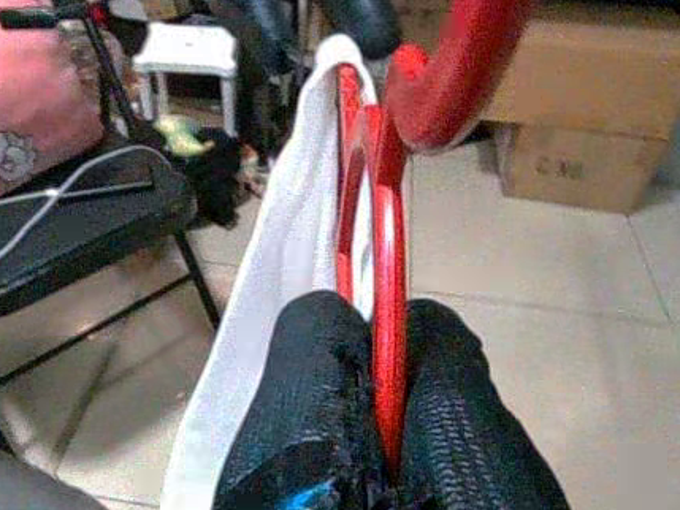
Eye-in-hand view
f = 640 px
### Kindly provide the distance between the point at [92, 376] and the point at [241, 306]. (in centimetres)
109.6

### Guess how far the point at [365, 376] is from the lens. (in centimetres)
7.0

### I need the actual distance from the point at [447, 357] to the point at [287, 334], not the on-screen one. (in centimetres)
2.0

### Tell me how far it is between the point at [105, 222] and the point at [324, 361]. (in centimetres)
89.6

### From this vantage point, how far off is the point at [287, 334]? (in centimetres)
8.1

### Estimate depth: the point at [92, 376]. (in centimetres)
114.0

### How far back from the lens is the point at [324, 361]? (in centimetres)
7.1

